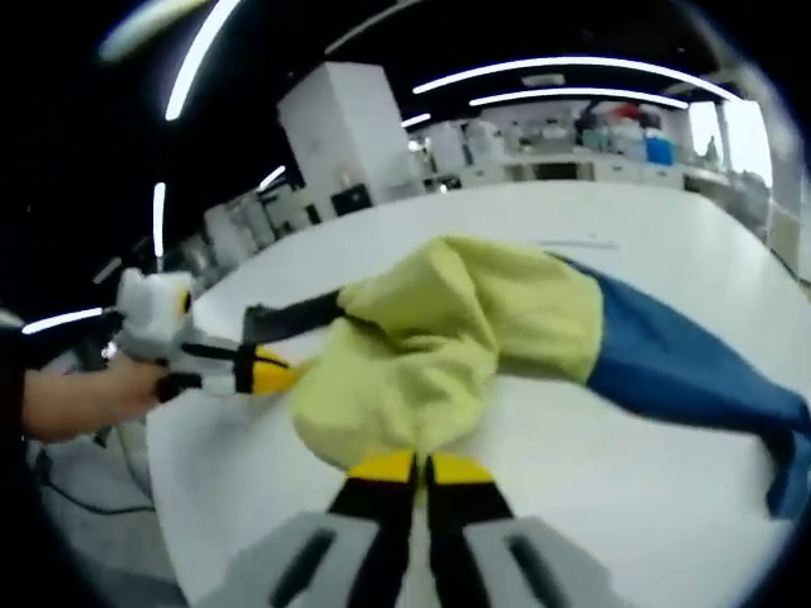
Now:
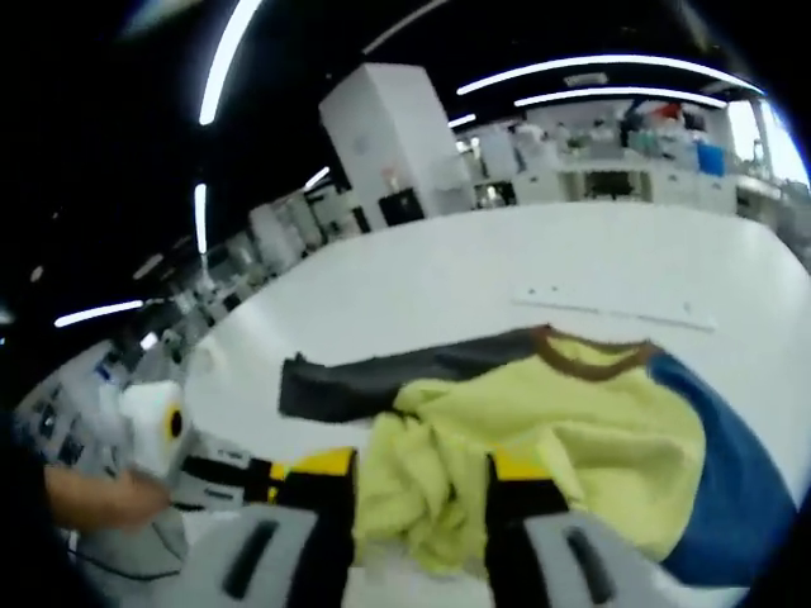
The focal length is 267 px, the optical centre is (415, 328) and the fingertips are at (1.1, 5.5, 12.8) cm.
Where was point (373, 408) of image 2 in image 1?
[321, 314]
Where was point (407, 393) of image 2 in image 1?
[346, 291]
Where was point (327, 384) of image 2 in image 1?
[284, 311]
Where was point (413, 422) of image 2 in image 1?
[352, 311]
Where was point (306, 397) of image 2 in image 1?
[266, 329]
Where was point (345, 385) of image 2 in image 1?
[299, 306]
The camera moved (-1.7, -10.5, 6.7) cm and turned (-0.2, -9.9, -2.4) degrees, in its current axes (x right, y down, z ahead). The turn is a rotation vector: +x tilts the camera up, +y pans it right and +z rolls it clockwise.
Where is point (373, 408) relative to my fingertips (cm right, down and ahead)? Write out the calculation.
In image 1: (321, 314)
Lens distortion: small
Corrected for the turn = (321, 314) rotated by (0.2, 9.9, 2.4) degrees = (371, 311)
Parallax in y = 311 - 408 = -97 px
Pixels from centre = 311 - 328 = -17 px
Depth = (focal length × move down - pixels from centre × move ahead) / parallax = (267 × (-10.5) - (-17) × 6.7) / (-97) = (-2803.5 - (-113.9)) / (-97) = -2689.6 / (-97) = 27.7 cm
Right of the camera ≈ -4.6 cm
Down from the camera ≈ 8.6 cm
Offset = (right, down, depth) - fingertips = (-4.6, 8.6, 27.7) - (1.1, 5.5, 12.8) = (-5.7, 3.1, 14.9) cm
Between the fingers? no
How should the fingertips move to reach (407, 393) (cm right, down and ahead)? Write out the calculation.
In image 1: (346, 291)
Lens distortion: small
Corrected for the turn = (346, 291) rotated by (0.2, 9.9, 2.4) degrees = (395, 289)
Parallax in y = 289 - 393 = -104 px
Pixels from centre = 289 - 328 = -39 px
Depth = (focal length × move down - pixels from centre × move ahead) / parallax = (267 × (-10.5) - (-39) × 6.7) / (-104) = (-2803.5 - (-261.3)) / (-104) = -2542.2 / (-104) = 24.4 cm
Right of the camera = (x - centre x) × depth / focal length = (407 - 415) × 24.4 / 267 = -0.7 cm
Down from the camera = (y - centre y) × depth / focal length = (393 - 328) × 24.4 / 267 = 5.9 cm
Offset = (right, down, depth) - fingertips = (-0.7, 5.9, 24.4) - (1.1, 5.5, 12.8) = (-1.8, 0.4, 11.6) cm
Between the fingers? no
